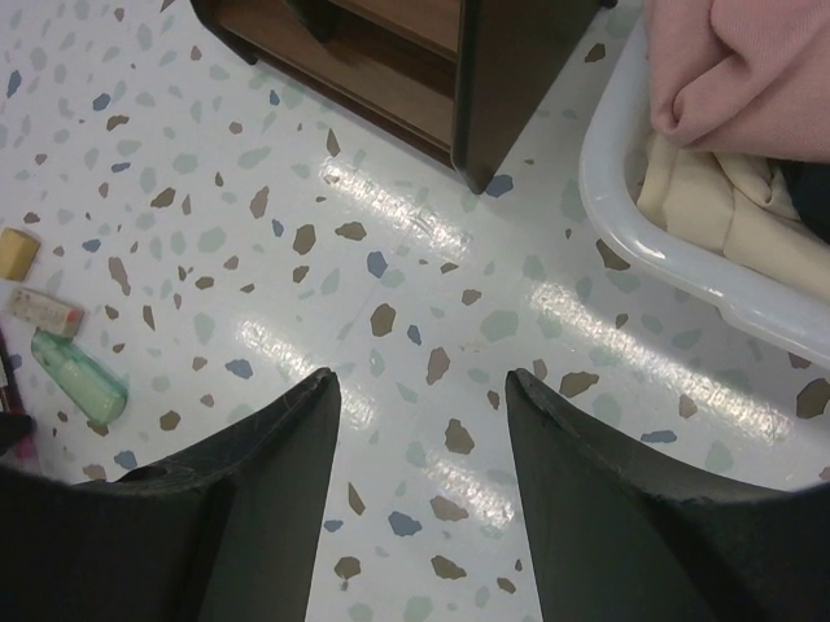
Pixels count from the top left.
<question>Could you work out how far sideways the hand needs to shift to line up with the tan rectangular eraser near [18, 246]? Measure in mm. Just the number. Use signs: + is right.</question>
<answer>-285</answer>
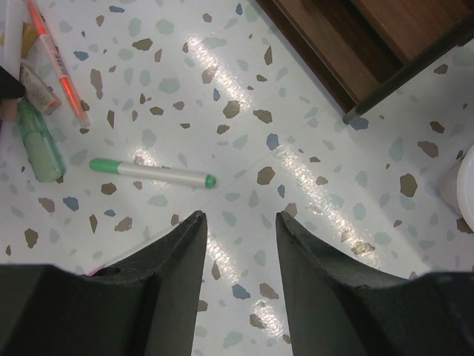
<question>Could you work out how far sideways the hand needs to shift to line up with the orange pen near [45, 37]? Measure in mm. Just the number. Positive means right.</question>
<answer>-196</answer>
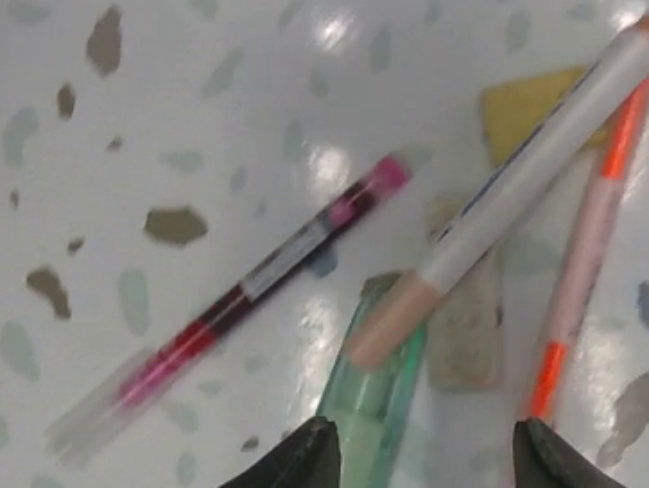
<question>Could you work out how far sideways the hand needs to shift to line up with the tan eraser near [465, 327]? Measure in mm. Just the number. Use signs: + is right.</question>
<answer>11</answer>
